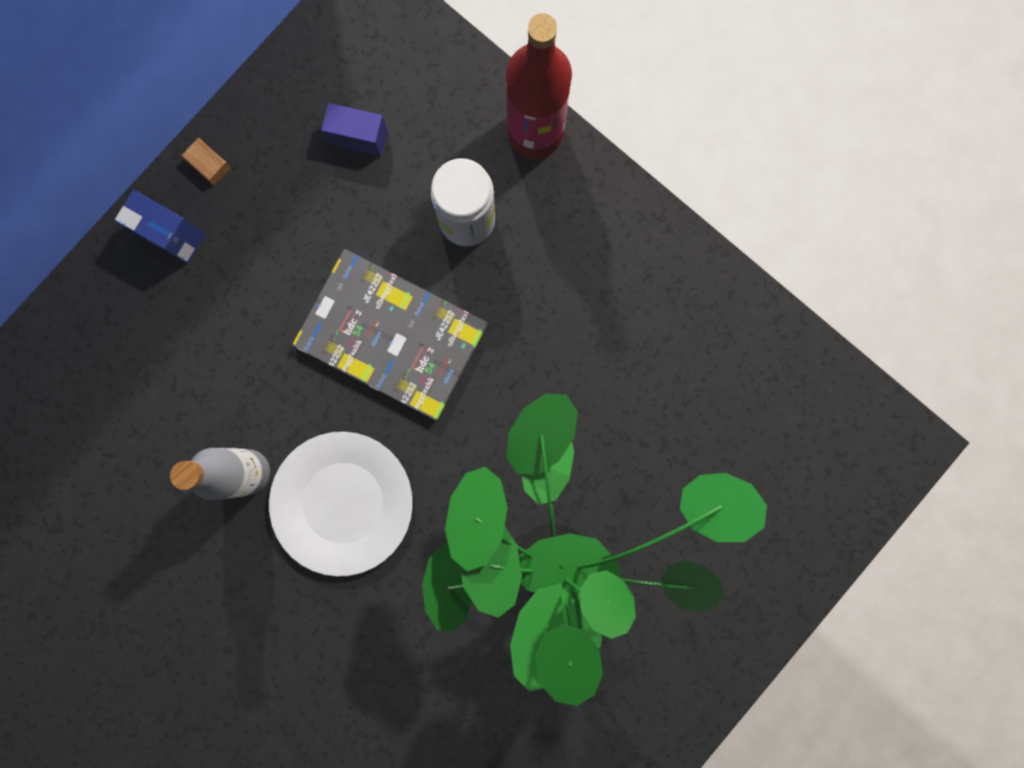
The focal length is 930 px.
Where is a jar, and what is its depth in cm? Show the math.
Position in the image: (463, 202)
Edges: (433, 204), (493, 200)
Size in the image = sqrt((493 - 433)**2 + (204 - 200)**2) = 60 px
Physical size ~ 7.2 cm
Distance = focal length * physical size / size in the image = 930 * 7.2 / 60 = 111.6 cm
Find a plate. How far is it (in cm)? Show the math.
Position in the image: (340, 503)
Edges: (309, 567), (372, 440)
Size in the image = sqrt((372 - 309)**2 + (567 - 440)**2) = 142 px
Physical size ~ 18.0 cm
Distance = focal length * physical size / size in the image = 930 * 18.0 / 142 = 117.9 cm
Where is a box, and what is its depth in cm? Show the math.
Position in the image: (160, 226)
Edges: (124, 205), (197, 247)
Size in the image = sqrt((197 - 124)**2 + (247 - 205)**2) = 84 px
Physical size ~ 10.3 cm
Distance = focal length * physical size / size in the image = 930 * 10.3 / 84 = 114.0 cm
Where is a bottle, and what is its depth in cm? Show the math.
Position in the image: (222, 473)
Edges: (220, 448), (220, 498)
Size in the image = 498 - 448 = 50 px
Physical size ~ 5.7 cm
Distance = focal length * physical size / size in the image = 930 * 5.7 / 50 = 106.0 cm
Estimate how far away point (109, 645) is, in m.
1.189
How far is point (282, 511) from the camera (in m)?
1.190
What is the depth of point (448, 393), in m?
1.193
